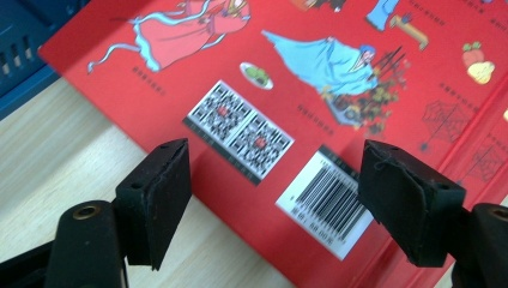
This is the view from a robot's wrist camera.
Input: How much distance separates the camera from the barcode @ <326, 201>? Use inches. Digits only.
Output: 4.1
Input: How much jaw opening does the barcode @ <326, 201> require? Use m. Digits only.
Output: 0.034
